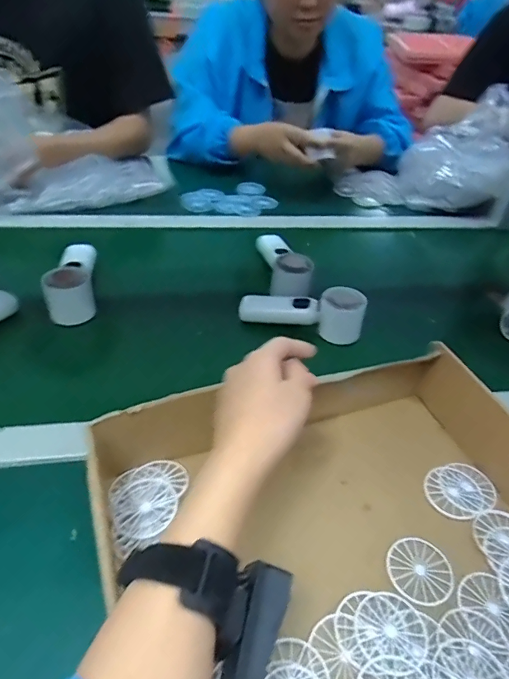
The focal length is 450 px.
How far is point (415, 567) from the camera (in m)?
0.352
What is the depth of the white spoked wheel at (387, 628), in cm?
31.9
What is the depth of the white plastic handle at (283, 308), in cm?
58.1
